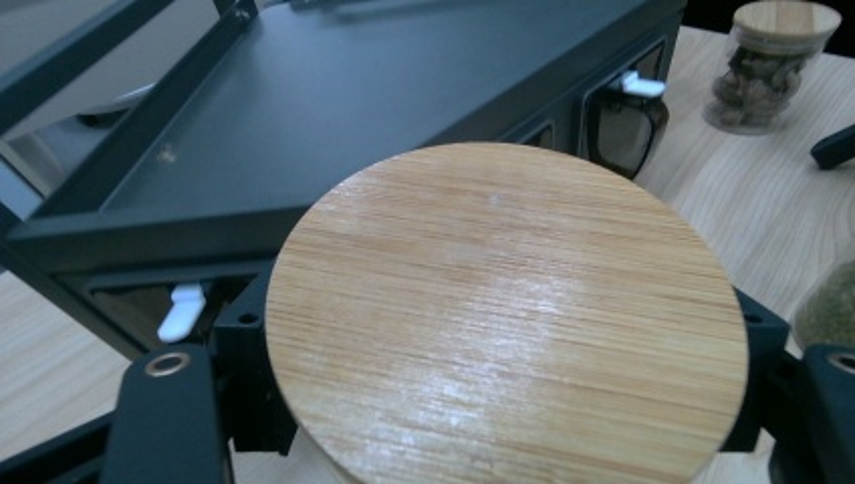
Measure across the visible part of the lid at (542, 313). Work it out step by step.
Real size ≈ 7.3 cm
Edges: (267, 313), (741, 313)
Size in pixels = 741 − 267 = 474 px
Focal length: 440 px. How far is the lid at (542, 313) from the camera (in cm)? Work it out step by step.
Depth = focal length × real size ÷ size in pixels = 440 × 7.3 ÷ 474 = 6.8 cm
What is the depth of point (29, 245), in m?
0.153
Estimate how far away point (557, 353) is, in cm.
6.2
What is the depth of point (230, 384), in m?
0.076
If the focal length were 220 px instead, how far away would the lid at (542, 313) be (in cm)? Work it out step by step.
Depth = focal length × real size ÷ size in pixels = 220 × 7.3 ÷ 474 = 3.4 cm
